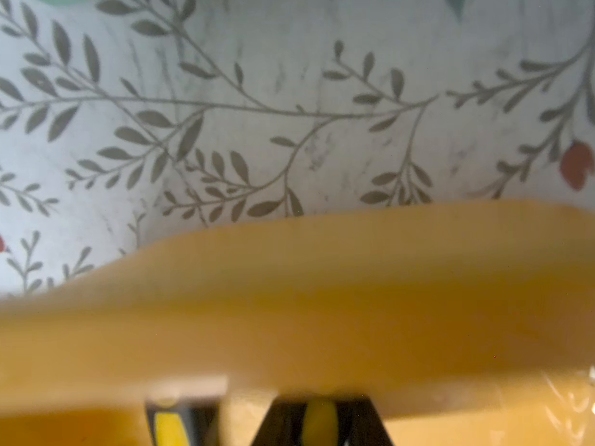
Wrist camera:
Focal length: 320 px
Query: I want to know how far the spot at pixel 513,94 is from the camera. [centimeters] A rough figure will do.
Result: Depth: 7 cm.
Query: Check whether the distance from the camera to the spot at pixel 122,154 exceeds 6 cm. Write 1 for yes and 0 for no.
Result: 1
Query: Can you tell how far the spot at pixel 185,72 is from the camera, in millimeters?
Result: The camera is 81 mm from the spot at pixel 185,72.
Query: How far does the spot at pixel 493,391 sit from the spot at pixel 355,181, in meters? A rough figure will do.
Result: The distance is about 0.07 m.
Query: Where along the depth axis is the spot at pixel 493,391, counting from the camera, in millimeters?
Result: That's 86 mm.
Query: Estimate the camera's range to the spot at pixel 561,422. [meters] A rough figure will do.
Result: The spot at pixel 561,422 sits about 0.08 m away.
